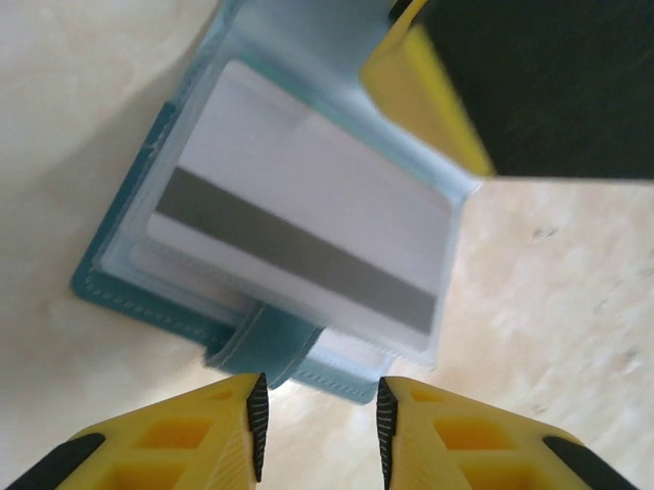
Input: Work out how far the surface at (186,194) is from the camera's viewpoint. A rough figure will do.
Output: 0.10 m.
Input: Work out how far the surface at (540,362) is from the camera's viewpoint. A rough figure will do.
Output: 0.18 m.
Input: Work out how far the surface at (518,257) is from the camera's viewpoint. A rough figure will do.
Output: 0.17 m.
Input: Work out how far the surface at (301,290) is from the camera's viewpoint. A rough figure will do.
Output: 0.11 m.
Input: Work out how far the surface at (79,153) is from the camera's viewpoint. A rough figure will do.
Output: 0.11 m.
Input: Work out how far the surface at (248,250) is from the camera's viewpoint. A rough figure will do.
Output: 0.10 m.
